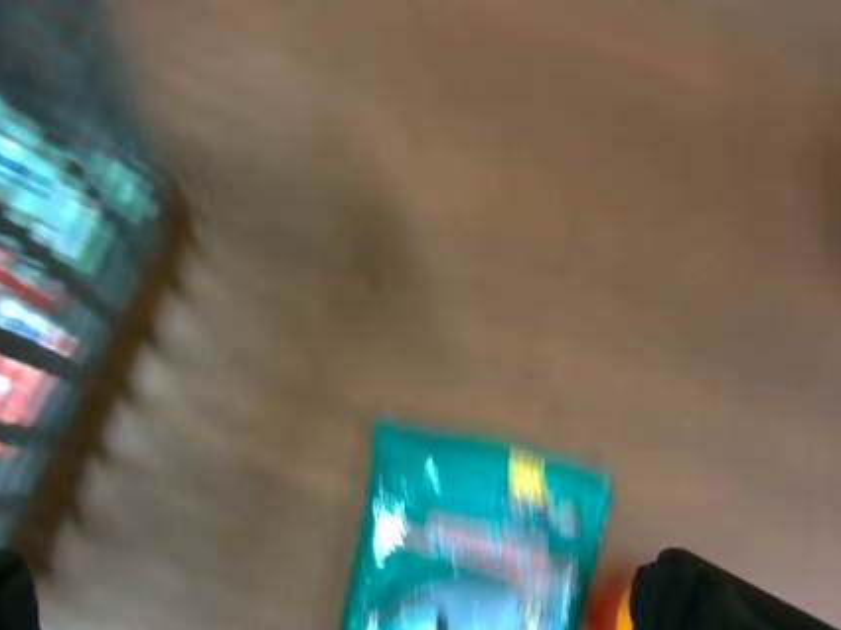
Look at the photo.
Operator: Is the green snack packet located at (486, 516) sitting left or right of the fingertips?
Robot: Should be right.
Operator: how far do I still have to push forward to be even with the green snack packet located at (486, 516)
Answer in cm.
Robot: Approximately 21.1 centimetres.
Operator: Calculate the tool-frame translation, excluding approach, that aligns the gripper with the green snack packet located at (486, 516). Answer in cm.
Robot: Move 7.9 centimetres to the right and 16.5 centimetres down.
